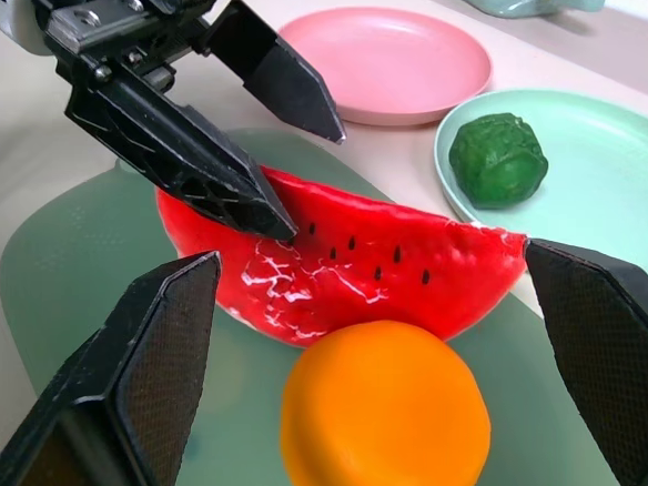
- Is the spot at (535, 143) farther from the camera than the spot at (134, 473)?
- Yes
- Which one is deeper in the image, the spot at (252, 309) or the spot at (543, 160)? Tell me briefly.
- Farther: the spot at (543, 160)
- dist the spot at (543, 160) to the spot at (134, 473)? Tell me briefly.
- Straight line: 10.7 inches.
- The spot at (325, 366) is it farther from camera than the spot at (539, 52)?
- No
